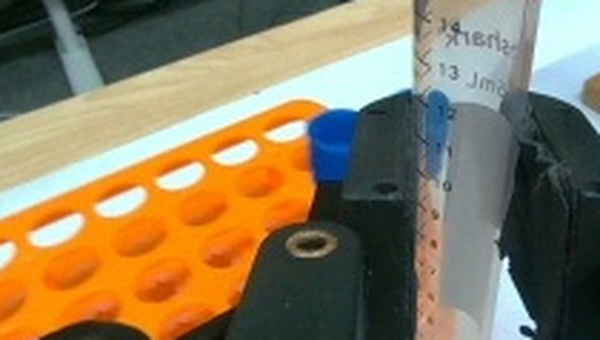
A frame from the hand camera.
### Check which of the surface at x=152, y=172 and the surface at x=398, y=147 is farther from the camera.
The surface at x=152, y=172

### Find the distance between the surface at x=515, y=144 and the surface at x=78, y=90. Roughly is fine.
1.54 m

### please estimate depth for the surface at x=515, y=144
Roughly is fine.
0.08 m

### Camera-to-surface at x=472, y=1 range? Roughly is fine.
0.06 m

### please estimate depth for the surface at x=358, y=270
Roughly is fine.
0.07 m

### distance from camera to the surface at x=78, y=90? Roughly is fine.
1.51 m

